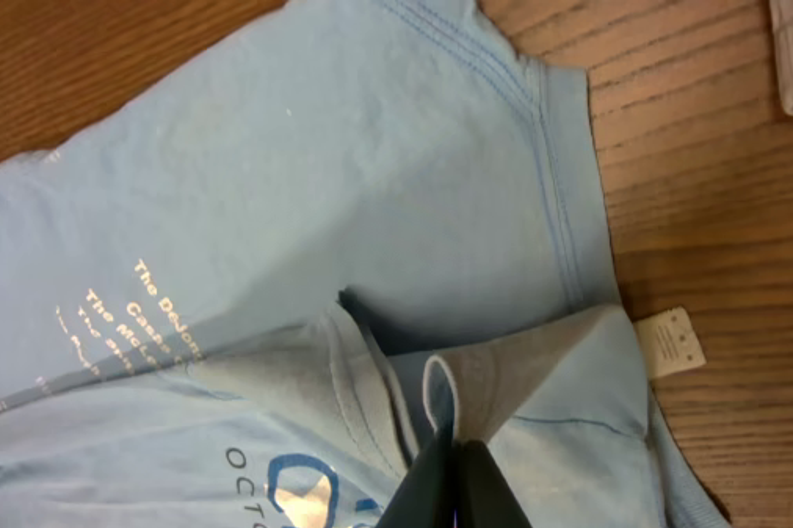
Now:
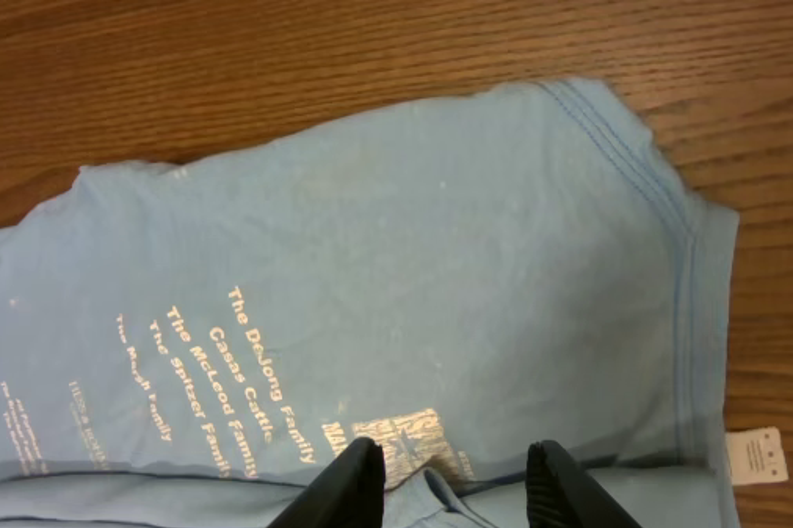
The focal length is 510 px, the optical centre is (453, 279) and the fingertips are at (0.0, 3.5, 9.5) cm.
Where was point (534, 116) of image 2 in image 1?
[347, 13]
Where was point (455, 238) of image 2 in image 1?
[315, 165]
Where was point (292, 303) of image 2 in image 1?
[189, 265]
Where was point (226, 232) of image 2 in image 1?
[116, 208]
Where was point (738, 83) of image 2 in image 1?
out of view
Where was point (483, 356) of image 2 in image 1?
[370, 283]
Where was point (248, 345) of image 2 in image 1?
[163, 315]
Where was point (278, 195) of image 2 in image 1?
[147, 159]
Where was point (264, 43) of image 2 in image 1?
[101, 5]
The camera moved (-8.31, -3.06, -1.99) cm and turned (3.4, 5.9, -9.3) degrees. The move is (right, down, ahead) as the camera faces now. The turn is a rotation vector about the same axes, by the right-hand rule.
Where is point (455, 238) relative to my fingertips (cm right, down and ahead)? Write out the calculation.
Match in image 1: (315, 165)
Lens distortion: small
Corrected for the turn = (315, 165) rotated by (-3.4, -5.9, 9.3) degrees = (278, 168)
Parallax in x = 278 - 455 = -177 px
Pixels from centre = 278 - 453 = -175 px
Depth = (focal length * move right - pixels from centre * move ahead) / parallax = (510 * (-8.31) - (-175) * (-1.99)) / (-177) = (-4238.1 - 348.25) / (-177) = -4586.35 / (-177) = 25.9 cm
Right of the camera = (x - centre x) * depth / focal length = (455 - 453) * 25.9 / 510 = 0.1 cm
Down from the camera = (y - centre y) * depth / focal length = (238 - 279) * 25.9 / 510 = -2.1 cm
From the fingertips = (right, down, depth) - fingertips = (0.1, -2.1, 25.9) - (0.0, 3.5, 9.5) = (0.1, -5.6, 16.4) cm
Is that point where the fingertips would close? no
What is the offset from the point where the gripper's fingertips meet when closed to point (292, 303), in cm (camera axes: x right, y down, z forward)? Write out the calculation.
Match in image 1: (189, 265)
Lens distortion: small
Corrected for the turn = (189, 265) rotated by (-3.4, -5.9, 9.3) degrees = (123, 246)
Parallax in x = 123 - 292 = -169 px
Pixels from centre = 123 - 453 = -330 px
Depth = (focal length * move right - pixels from centre * move ahead) / parallax = (510 * (-8.31) - (-330) * (-1.99)) / (-169) = (-4238.1 - 656.7) / (-169) = -4894.8 / (-169) = 29.0 cm
Right of the camera = (x - centre x) * depth / focal length = (292 - 453) * 29.0 / 510 = -9.2 cm
Down from the camera = (y - centre y) * depth / focal length = (303 - 279) * 29.0 / 510 = 1.4 cm
From the fingertips = (right, down, depth) - fingertips = (-9.2, 1.4, 29.0) - (0.0, 3.5, 9.5) = (-9.2, -2.1, 19.5) cm
Is that point where the fingertips would close? no
